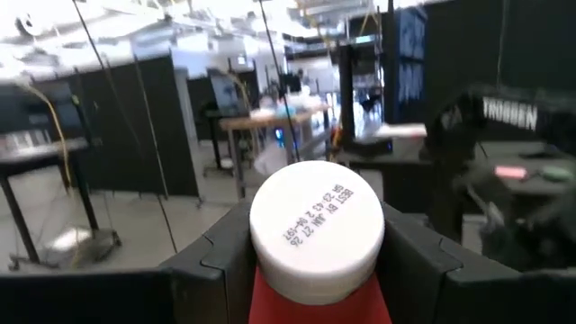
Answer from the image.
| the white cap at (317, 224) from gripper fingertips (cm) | 2.4 |
